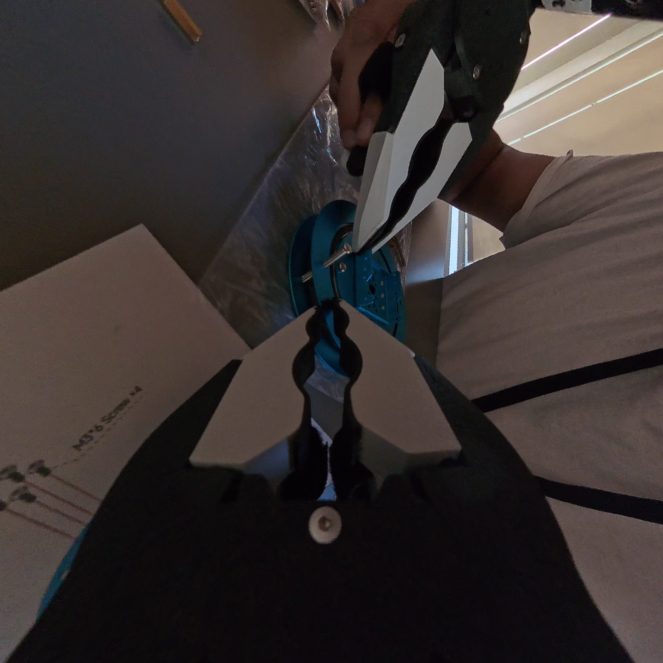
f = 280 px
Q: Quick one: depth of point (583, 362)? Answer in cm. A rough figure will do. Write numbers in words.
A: twenty-five centimetres
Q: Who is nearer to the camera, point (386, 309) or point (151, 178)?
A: point (151, 178)
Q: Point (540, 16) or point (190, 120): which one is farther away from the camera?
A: point (540, 16)
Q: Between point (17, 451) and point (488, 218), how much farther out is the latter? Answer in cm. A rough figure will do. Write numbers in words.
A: thirty-four centimetres
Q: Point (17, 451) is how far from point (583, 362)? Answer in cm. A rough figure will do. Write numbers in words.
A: thirty-five centimetres
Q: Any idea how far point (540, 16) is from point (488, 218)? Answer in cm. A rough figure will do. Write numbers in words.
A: six hundred forty-eight centimetres
